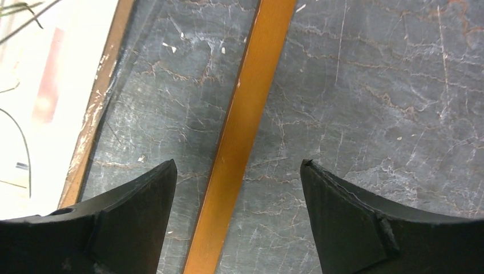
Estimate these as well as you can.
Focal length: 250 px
To center the gripper on the brown backing board at column 221, row 193, go left or right? Left
